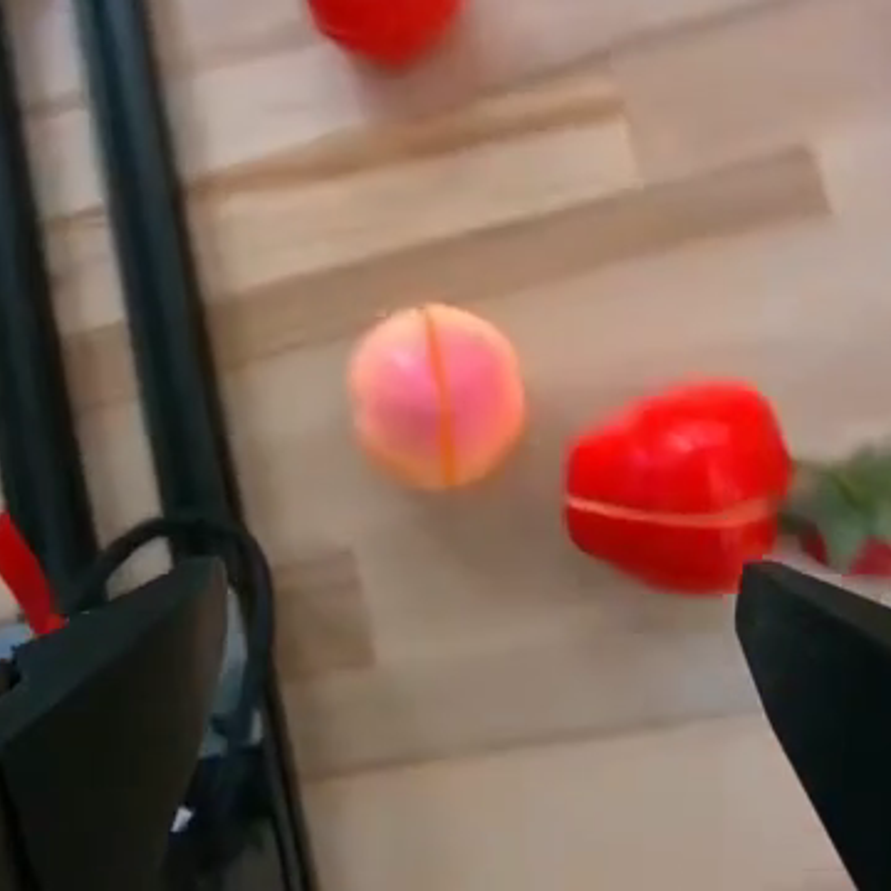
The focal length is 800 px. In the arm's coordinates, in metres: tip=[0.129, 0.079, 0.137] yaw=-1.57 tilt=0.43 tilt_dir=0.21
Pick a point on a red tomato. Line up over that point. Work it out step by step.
Red tomato: pixel (679, 483)
Going straight down, the gripper lands at: (491, 550)
Gap right in the image ~ 0.051 m
Gap up in the image ~ 0.020 m
Image right, in the arm's axes = (cos(yaw), sin(yaw)) = (cos(-1.57), sin(-1.57)) = (0.001, -1.000)
Image up, in the arm's axes = (-sin(yaw), cos(yaw)) = (1.000, 0.001)
Move = gap right * image right + gap up * image up = 0.051 * (0.001, -1.000) + 0.020 * (1.000, 0.001) = (0.020, -0.051) m
New position = tip + move = (0.129, 0.079) + (0.020, -0.051) = (0.149, 0.028) m
Length of the move = sqrt(0.020**2 + (-0.051)**2) = 0.055 m
Lined up before moving (within 0.02 m)? 0.055 >= 0.02, so no
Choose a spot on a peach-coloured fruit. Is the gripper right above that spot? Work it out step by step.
Peach-coloured fruit: pixel (436, 399)
Going straight down, the gripper lands at: (491, 550)
Gap right in the image ~ -0.014 m
Gap up in the image ~ 0.044 m
Image right, in the arm's axes = (cos(yaw), sin(yaw)) = (cos(-1.57), sin(-1.57)) = (0.001, -1.000)
Image up, in the arm's axes = (-sin(yaw), cos(yaw)) = (1.000, 0.001)
Move = gap right * image right + gap up * image up = -0.014 * (0.001, -1.000) + 0.044 * (1.000, 0.001) = (0.044, 0.014) m
New position = tip + move = (0.129, 0.079) + (0.044, 0.014) = (0.173, 0.093) m
Length of the move = sqrt(0.044**2 + 0.014**2) = 0.046 m
Lined up (within 0.02 m)? 0.046 >= 0.02, so no
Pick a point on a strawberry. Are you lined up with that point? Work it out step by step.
Strawberry: pixel (869, 511)
Going straight down, the gripper lands at: (491, 550)
Gap right in the image ~ 0.104 m
Gap up in the image ~ 0.013 m
Image right, in the arm's axes = (cos(yaw), sin(yaw)) = (cos(-1.57), sin(-1.57)) = (0.001, -1.000)
Image up, in the arm's axes = (-sin(yaw), cos(yaw)) = (1.000, 0.001)
Move = gap right * image right + gap up * image up = 0.104 * (0.001, -1.000) + 0.013 * (1.000, 0.001) = (0.013, -0.104) m
New position = tip + move = (0.129, 0.079) + (0.013, -0.104) = (0.142, -0.025) m
Length of the move = sqrt(0.013**2 + (-0.104)**2) = 0.105 m
Lined up (within 0.02 m)? 0.105 >= 0.02, so no
